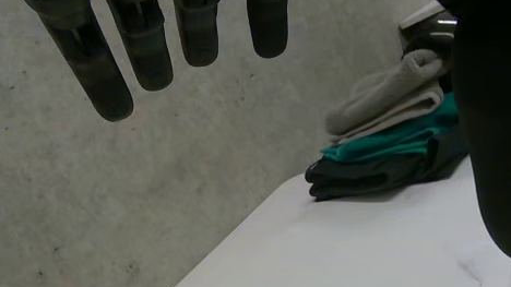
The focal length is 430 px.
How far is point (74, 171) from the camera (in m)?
0.650
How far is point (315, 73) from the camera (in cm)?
117.3
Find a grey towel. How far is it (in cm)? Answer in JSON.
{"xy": [380, 93], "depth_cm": 60.9}
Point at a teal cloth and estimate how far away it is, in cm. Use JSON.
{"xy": [406, 139], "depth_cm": 61.8}
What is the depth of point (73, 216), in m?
0.638
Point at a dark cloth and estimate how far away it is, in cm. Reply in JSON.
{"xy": [334, 180], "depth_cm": 68.9}
